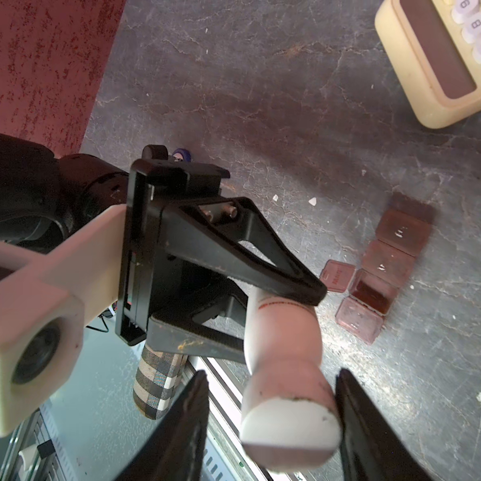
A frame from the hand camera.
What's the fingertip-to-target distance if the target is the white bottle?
Approximately 0.017 m.
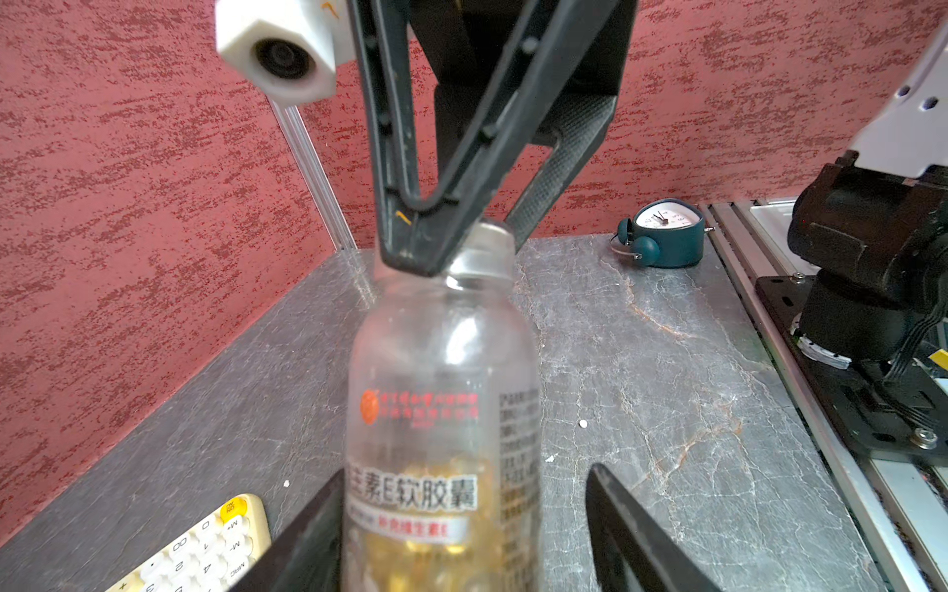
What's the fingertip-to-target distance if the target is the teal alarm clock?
Approximately 0.422 m.
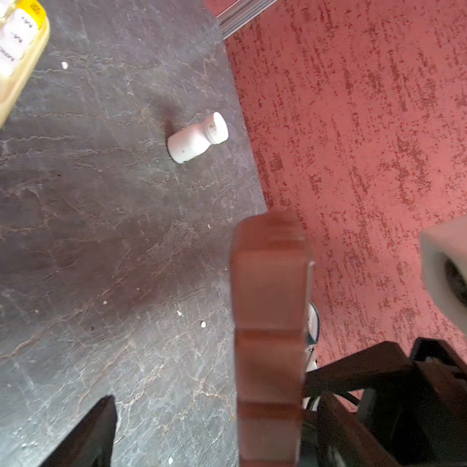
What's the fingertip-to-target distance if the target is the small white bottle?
Approximately 0.306 m.
